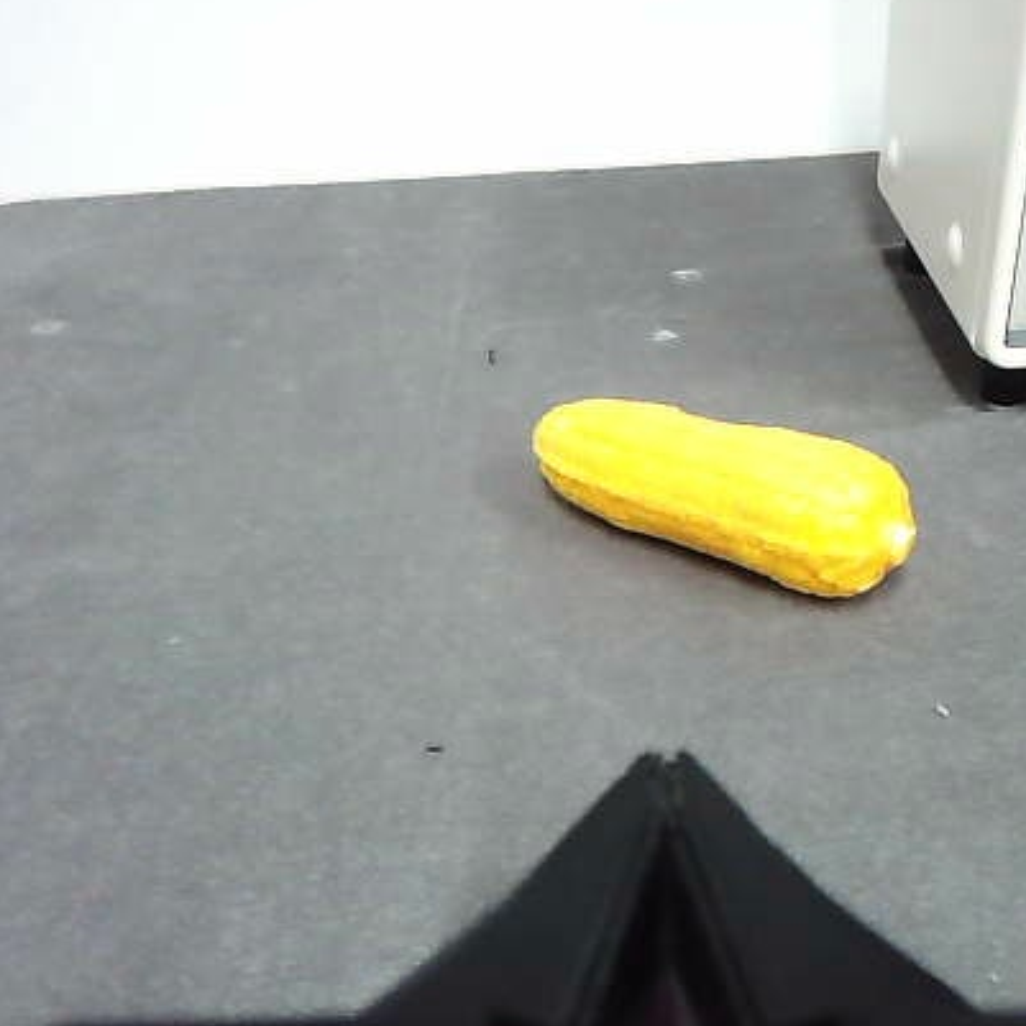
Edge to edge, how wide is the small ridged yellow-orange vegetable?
4.0 cm.

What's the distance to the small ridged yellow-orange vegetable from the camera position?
32.7 cm.

